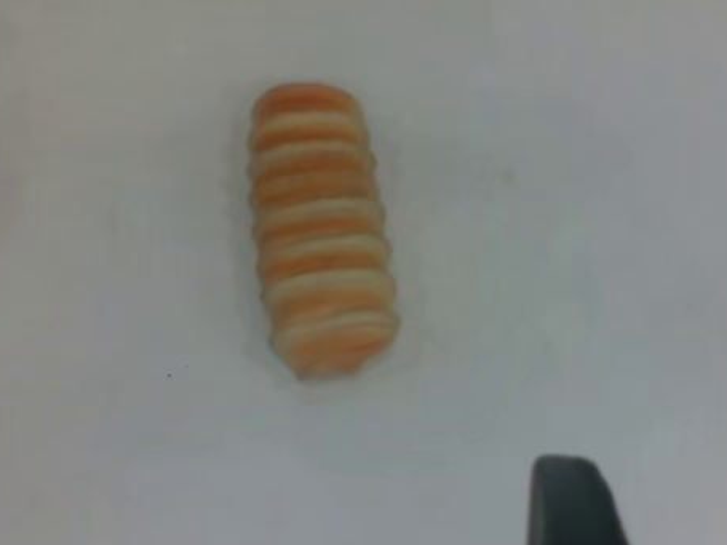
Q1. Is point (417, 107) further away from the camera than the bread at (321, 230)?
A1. Yes

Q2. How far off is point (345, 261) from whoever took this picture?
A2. 17.2 in

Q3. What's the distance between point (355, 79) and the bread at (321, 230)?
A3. 4.4 in

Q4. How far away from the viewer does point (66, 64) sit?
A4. 19.8 in

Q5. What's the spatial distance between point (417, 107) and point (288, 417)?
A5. 7.0 in

